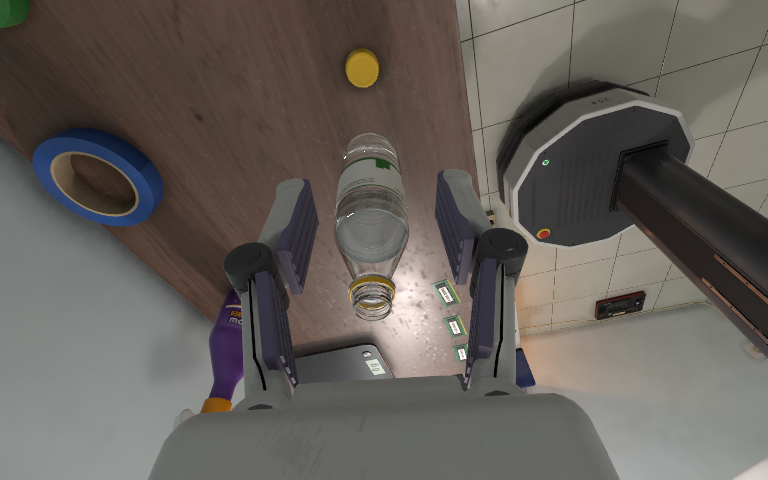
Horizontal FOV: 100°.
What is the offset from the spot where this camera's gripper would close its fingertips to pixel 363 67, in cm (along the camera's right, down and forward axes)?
(-1.5, -14.8, 16.3)

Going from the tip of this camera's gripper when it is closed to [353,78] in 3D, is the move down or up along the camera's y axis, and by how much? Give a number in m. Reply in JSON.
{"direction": "up", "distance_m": 0.141}

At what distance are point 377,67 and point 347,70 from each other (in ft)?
0.091

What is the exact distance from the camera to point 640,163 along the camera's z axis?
963 mm

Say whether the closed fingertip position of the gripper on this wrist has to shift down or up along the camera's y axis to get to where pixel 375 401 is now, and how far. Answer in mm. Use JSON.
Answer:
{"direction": "down", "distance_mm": 39}

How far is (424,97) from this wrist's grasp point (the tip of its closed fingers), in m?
0.241

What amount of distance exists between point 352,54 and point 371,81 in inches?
1.09

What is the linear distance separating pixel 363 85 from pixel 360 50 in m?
0.029

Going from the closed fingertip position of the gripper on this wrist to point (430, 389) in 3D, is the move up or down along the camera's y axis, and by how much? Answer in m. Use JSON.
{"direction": "down", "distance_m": 0.038}

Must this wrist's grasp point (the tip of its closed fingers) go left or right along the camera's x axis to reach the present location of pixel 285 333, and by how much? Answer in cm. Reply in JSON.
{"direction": "left", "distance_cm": 2.6}

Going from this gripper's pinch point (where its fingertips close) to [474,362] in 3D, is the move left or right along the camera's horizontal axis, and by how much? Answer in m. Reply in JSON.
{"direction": "right", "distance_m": 0.026}

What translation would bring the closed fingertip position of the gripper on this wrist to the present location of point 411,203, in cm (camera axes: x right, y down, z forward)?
(3.9, -3.6, 28.0)

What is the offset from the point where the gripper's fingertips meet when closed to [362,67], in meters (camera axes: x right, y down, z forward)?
(-0.016, -0.148, 0.163)

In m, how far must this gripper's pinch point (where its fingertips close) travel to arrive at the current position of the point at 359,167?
0.166

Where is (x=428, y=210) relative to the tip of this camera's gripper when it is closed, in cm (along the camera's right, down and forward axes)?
(6.2, -2.8, 28.8)

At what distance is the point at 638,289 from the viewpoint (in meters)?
1.857

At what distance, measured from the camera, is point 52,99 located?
319mm

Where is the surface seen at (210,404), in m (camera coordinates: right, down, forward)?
(-0.209, 0.198, 0.391)

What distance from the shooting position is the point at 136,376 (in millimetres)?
423

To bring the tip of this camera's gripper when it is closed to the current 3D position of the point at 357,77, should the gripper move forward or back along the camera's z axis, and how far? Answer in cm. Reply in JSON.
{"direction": "forward", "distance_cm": 16.8}
